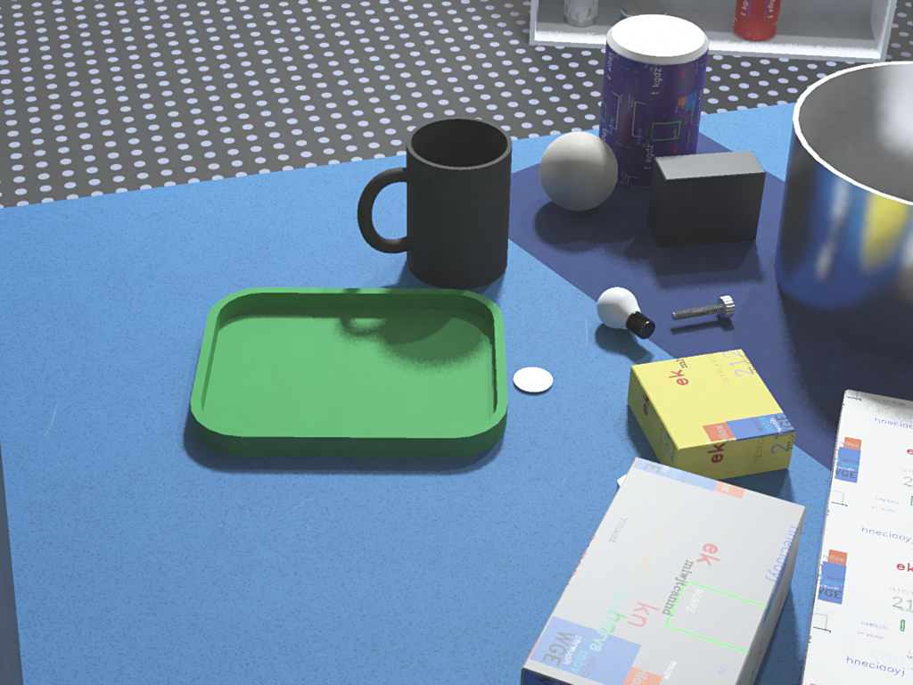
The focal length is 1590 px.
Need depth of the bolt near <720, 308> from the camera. 104.7 centimeters
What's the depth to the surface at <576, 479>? 92.4 centimeters
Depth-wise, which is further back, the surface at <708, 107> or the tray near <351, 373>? the surface at <708, 107>
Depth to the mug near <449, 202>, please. 103.4 centimeters
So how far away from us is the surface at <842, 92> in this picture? 109.8 centimeters
